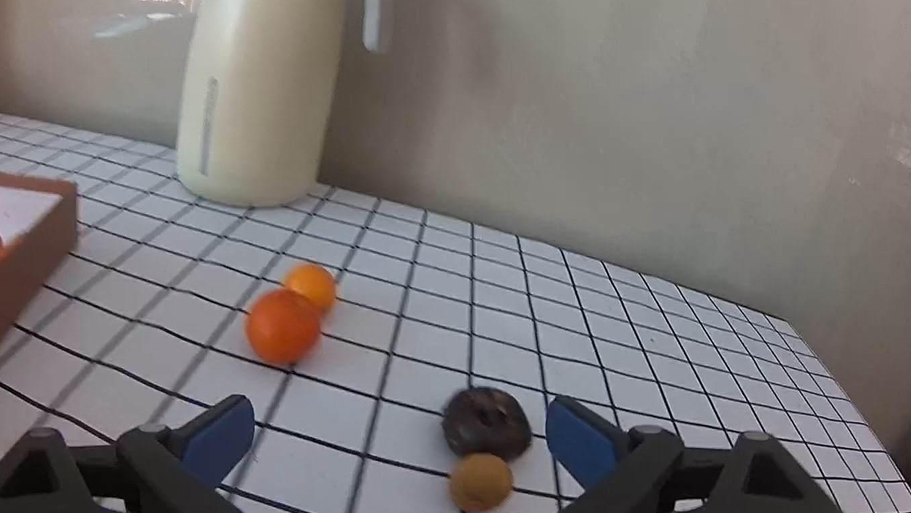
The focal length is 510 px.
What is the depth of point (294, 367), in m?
0.259
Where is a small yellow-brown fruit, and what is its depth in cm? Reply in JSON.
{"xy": [480, 484], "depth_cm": 19.1}
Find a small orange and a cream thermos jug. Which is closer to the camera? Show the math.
Small orange: at (307, 279), depth ≈ 28.8 cm
Cream thermos jug: at (263, 65), depth ≈ 35.4 cm
Depths: 28.8 < 35.4
Answer: small orange
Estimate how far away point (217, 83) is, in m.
0.356
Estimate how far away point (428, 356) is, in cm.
29.5
